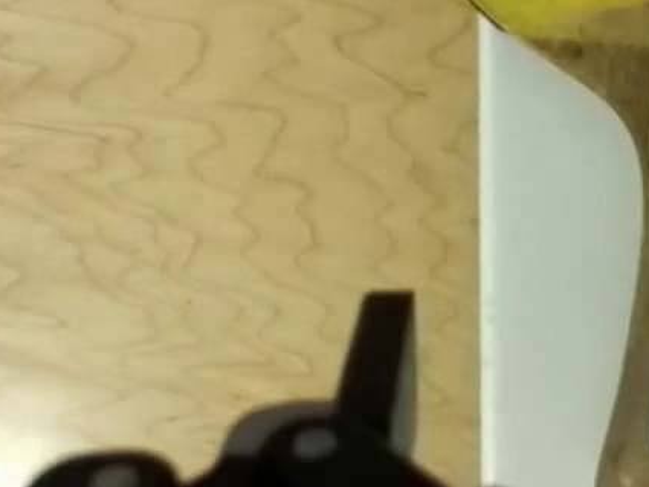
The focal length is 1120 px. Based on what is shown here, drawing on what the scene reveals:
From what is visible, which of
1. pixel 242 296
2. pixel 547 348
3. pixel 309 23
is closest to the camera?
pixel 547 348

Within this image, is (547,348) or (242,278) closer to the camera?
(547,348)

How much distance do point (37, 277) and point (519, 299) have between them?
248 mm

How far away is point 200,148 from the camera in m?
0.419

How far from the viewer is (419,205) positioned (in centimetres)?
41.2

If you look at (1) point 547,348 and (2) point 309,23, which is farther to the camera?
(2) point 309,23

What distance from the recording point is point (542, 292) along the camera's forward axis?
0.791 ft

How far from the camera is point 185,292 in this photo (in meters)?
0.435

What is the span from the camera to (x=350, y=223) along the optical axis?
0.418 metres

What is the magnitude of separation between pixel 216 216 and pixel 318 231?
38 millimetres

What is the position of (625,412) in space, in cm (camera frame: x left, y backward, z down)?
(-6.2, -22.5, 3.5)

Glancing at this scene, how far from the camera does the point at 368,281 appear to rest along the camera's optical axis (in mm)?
424

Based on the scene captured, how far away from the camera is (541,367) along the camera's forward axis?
0.245m

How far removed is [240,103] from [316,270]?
68 millimetres

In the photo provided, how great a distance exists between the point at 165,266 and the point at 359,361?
0.305m

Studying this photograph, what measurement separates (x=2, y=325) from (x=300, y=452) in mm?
353

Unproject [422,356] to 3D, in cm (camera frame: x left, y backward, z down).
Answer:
(-3.8, -42.9, 4.3)

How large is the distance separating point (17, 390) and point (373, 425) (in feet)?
1.161

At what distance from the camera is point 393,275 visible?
1.384 feet

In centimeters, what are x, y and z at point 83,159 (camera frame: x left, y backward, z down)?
(8.6, -42.6, -3.1)

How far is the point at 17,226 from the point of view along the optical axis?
1.432 feet

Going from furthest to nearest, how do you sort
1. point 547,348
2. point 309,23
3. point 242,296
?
point 242,296 > point 309,23 > point 547,348
